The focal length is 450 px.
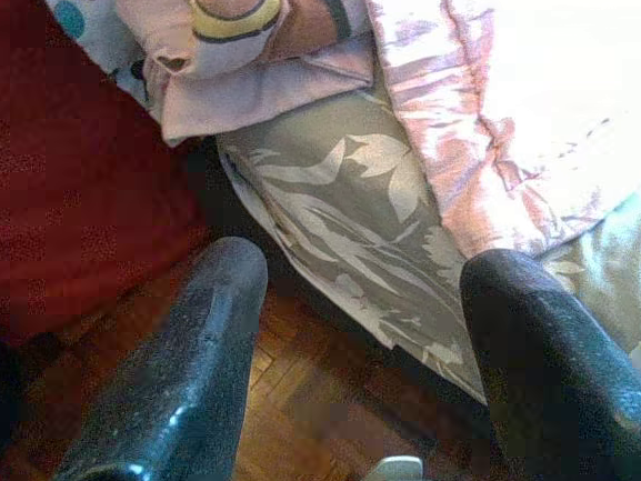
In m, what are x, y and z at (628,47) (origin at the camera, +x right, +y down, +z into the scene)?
(0.219, -0.138, 0.309)

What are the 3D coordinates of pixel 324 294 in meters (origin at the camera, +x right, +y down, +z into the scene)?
(0.004, 0.061, 0.502)

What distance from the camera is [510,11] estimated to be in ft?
0.96

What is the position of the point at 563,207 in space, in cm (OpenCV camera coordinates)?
(15.3, -2.1, 27.5)

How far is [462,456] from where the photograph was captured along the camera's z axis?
59.8cm

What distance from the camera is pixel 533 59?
0.963 feet

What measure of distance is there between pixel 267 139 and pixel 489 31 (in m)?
0.18

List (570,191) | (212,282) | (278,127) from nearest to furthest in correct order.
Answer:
1. (212,282)
2. (570,191)
3. (278,127)

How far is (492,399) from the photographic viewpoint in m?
0.09

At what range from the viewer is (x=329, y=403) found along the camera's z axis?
627 mm

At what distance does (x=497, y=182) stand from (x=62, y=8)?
13.27 inches

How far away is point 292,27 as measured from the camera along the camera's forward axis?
28.4 cm

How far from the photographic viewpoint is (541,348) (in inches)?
2.67

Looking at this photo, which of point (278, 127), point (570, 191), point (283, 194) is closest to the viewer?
point (570, 191)

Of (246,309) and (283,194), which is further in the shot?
(283,194)

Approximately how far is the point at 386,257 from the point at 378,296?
71mm

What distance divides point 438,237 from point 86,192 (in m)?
0.41

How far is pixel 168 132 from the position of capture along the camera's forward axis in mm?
340

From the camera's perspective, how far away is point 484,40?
28.7cm

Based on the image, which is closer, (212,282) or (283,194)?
(212,282)

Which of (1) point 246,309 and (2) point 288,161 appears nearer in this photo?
(1) point 246,309

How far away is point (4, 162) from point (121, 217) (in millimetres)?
142
